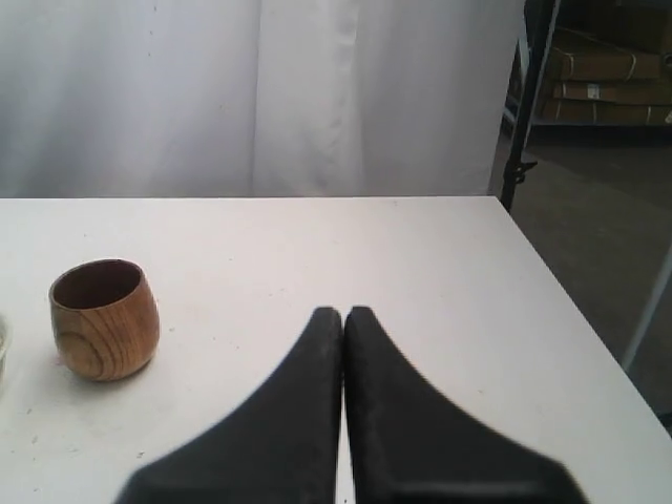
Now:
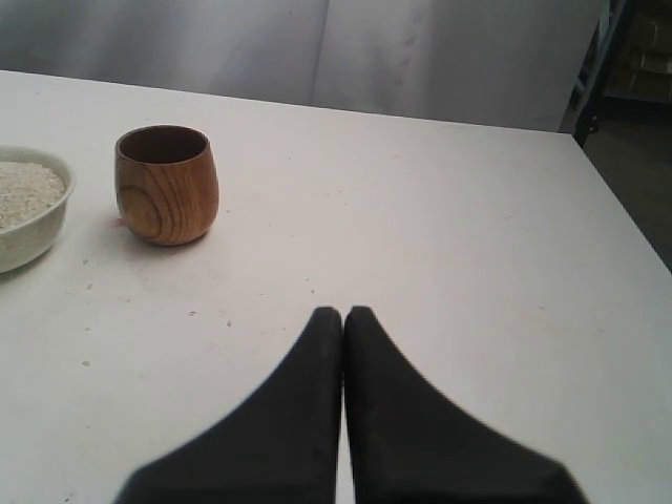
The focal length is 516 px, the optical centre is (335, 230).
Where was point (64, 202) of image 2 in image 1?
[3, 355]
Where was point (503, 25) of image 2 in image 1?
[421, 98]
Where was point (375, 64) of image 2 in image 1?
[307, 146]
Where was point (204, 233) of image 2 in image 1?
[147, 361]
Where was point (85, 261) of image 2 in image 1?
[28, 412]
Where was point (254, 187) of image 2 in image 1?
[197, 298]
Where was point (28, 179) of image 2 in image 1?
out of view
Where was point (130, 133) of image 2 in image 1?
[63, 277]
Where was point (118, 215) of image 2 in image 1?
[59, 356]
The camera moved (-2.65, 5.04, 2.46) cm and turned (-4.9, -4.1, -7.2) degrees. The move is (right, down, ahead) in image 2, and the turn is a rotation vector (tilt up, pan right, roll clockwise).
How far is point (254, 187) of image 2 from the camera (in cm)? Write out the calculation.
Match in image 1: (197, 298)
Lens distortion: small
Without the rotation = (197, 298) rotated by (4.9, 4.1, 7.2) degrees = (232, 238)
Parallax in y = 238 - 187 = 51 px
Pixels from centre = 238 - 230 = 8 px
Depth = (focal length * move down - pixels from centre * move ahead) / parallax = (516 * 5.04 - 8 * 2.46) / 51 = (2600.64 - 19.68) / 51 = 2580.96 / 51 = 50.6 cm
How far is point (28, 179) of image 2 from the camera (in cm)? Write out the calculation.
Match in image 1: out of view, so can't triangulate
Depth by eye ≈ 38.5 cm
